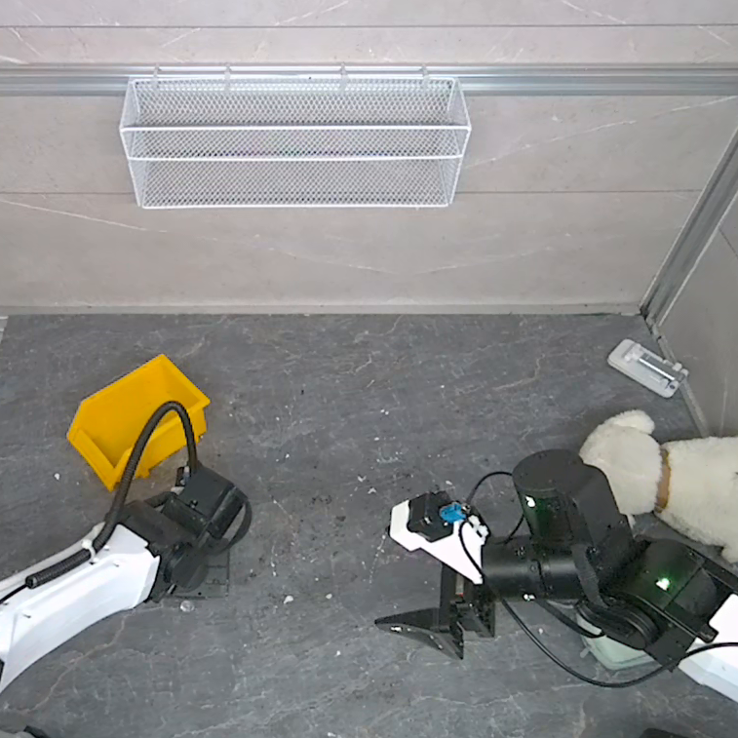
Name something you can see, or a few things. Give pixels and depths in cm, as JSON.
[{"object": "white wire mesh basket", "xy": [229, 149], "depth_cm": 102.9}, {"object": "white plush dog toy", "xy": [711, 489], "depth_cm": 91.3}]
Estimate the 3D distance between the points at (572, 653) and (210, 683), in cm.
44.1
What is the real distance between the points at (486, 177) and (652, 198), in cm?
28.3
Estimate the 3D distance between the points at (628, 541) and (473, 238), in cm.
68.8
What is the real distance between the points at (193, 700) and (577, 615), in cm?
47.6
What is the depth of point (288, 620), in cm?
89.2
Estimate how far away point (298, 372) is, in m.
1.156
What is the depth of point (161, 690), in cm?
83.8
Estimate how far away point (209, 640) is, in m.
0.877
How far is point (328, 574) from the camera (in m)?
0.931
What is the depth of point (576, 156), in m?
1.047
